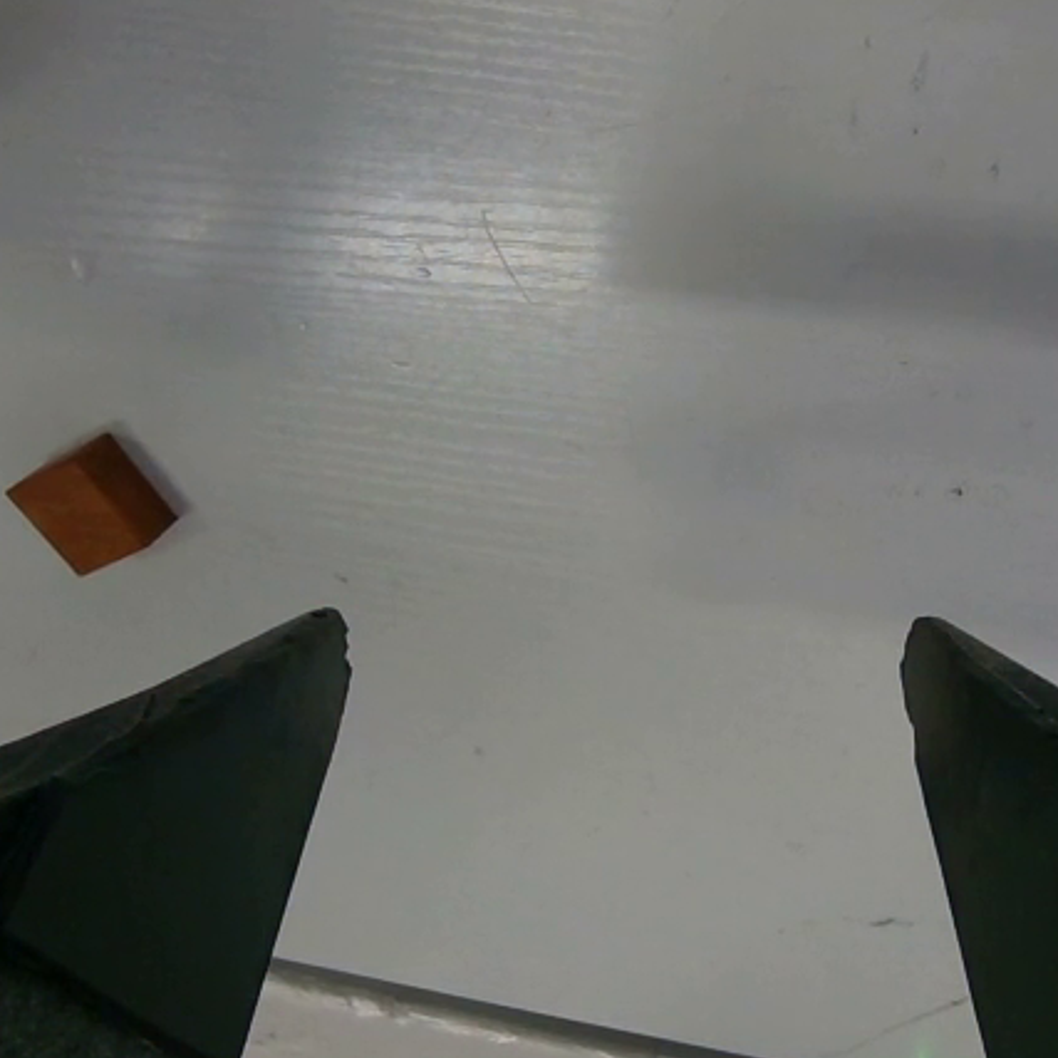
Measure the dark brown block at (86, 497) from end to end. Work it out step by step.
Physical span ≈ 3.0 cm
Endpoints: (57, 461), (131, 553)
Apparent span = √((131 − 57)² + (553 − 461)²) = 118 px
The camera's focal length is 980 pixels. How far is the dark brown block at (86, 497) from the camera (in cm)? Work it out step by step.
Depth = focal length × physical span ÷ apparent span = 980 × 3.0 ÷ 118 = 24.9 cm
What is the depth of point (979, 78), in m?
0.176
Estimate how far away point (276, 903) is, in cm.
12.4
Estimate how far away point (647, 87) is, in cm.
18.8
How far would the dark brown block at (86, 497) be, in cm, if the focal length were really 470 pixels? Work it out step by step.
Depth = focal length × physical span ÷ apparent span = 470 × 3.0 ÷ 118 = 11.9 cm
